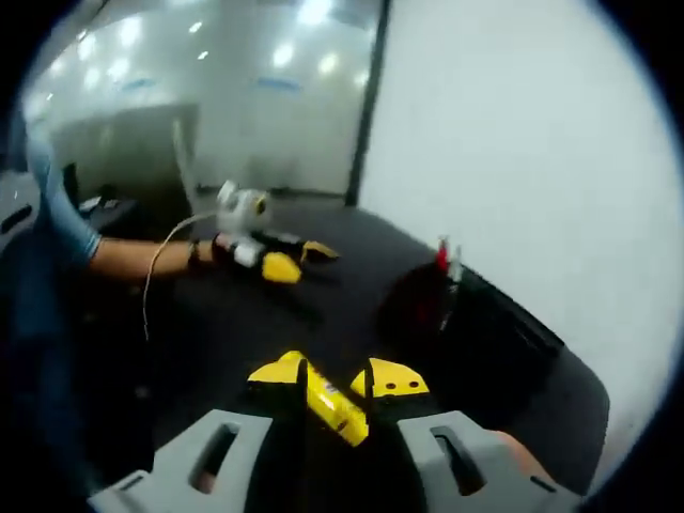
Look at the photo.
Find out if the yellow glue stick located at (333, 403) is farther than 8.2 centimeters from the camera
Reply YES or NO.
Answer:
YES
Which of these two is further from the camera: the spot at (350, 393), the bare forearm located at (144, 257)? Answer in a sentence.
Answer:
Between the spot at (350, 393) and the bare forearm located at (144, 257), the one lying at greater depth is the bare forearm located at (144, 257).
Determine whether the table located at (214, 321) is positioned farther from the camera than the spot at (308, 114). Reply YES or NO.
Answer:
NO
